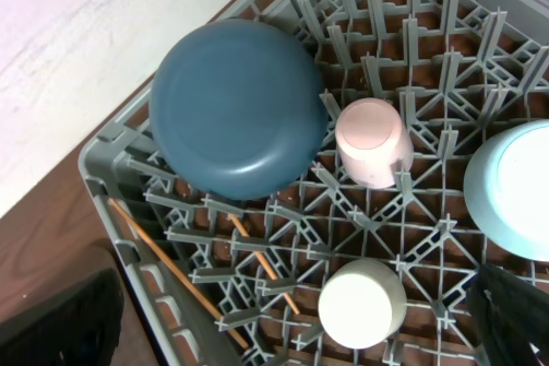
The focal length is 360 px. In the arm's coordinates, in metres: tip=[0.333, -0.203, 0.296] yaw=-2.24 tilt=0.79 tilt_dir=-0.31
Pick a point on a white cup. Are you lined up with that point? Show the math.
White cup: at (360, 305)
Where the gripper would land if lowered straight down: (375, 284)
Gap right in the image ≈ -0.012 m
Gap up in the image ≈ -0.015 m
Image right, in the arm's axes = (cos(yaw), sin(yaw)) = (cos(-2.24), sin(-2.24)) = (-0.620, -0.784)
Image up, in the arm's axes = (-sin(yaw), cos(yaw)) = (0.784, -0.620)
Move = gap right × image right + gap up × image up = -0.012 × (-0.620, -0.784) + (-0.015) × (0.784, -0.620) = (-0.004, 0.019) m
Goal = tip + move = (0.333, -0.203) + (-0.004, 0.019) = (0.329, -0.184) m
Length of the move = √((-0.004)² + 0.019²) = 0.019 m
Lined up (within 0.02 m)? 0.019 < 0.02, so yes
